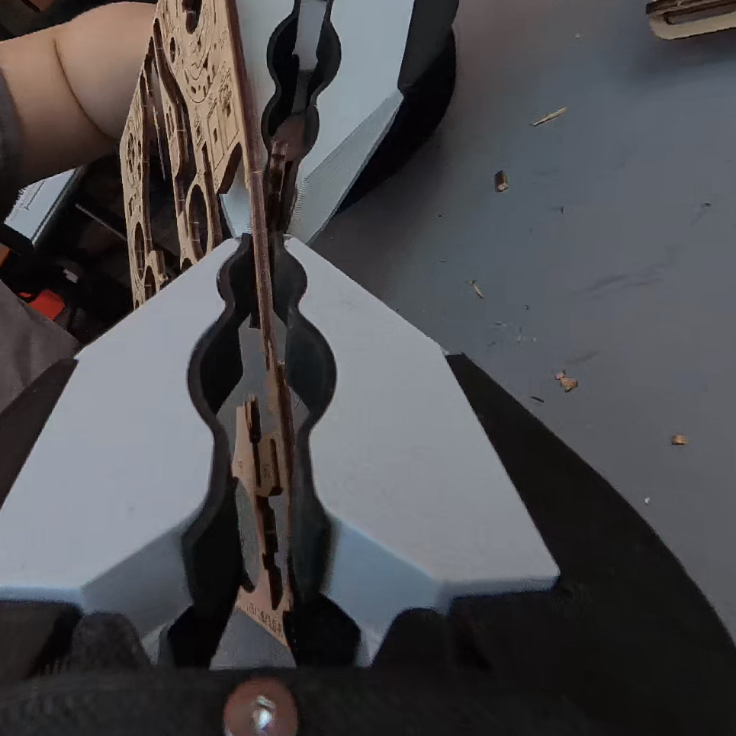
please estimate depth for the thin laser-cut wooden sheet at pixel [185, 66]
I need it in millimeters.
roughly 162 mm
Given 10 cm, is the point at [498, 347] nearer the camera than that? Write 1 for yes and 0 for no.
0
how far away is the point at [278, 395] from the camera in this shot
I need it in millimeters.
roughly 126 mm
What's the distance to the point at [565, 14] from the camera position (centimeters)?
roughly 24.4 cm
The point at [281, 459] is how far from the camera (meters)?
roughly 0.127 m
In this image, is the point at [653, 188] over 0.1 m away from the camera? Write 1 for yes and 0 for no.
1
